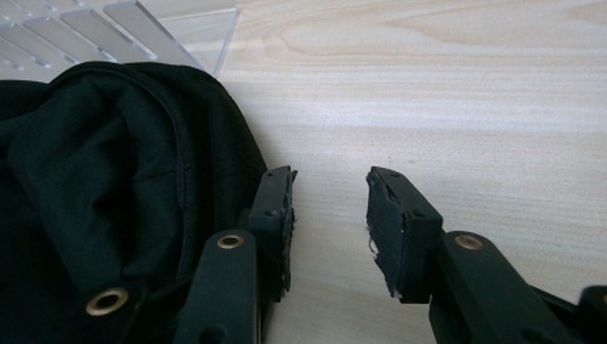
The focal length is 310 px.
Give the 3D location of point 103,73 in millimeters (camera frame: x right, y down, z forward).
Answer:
(-105, -51, 163)

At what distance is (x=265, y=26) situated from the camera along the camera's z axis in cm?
22.7

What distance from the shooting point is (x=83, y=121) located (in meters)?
0.150

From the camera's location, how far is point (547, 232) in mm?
125

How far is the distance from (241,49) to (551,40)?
186 millimetres

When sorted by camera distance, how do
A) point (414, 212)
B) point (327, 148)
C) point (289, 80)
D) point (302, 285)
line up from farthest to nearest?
point (289, 80), point (327, 148), point (302, 285), point (414, 212)

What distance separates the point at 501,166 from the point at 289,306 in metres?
0.118

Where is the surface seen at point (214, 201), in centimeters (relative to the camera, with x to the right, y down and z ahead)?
(-3.7, 1.2, 12.9)

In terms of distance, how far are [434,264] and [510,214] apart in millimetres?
84

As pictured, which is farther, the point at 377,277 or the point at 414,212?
the point at 377,277

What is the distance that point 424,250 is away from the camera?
0.239 ft

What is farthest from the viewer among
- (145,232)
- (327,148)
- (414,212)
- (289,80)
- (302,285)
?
(289,80)

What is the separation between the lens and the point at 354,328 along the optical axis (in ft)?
0.453

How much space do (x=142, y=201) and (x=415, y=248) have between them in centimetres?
11.5

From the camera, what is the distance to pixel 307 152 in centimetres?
17.8

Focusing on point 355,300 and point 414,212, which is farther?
point 355,300

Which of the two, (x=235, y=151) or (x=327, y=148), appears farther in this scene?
(x=327, y=148)

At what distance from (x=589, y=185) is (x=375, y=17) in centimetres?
14.2

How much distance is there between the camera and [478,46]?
0.538 feet

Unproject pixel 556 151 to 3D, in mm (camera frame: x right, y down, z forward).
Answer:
(110, -9, 135)

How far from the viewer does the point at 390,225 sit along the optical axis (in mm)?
84

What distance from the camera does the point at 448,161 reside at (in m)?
0.149

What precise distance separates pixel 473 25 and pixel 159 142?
175 millimetres
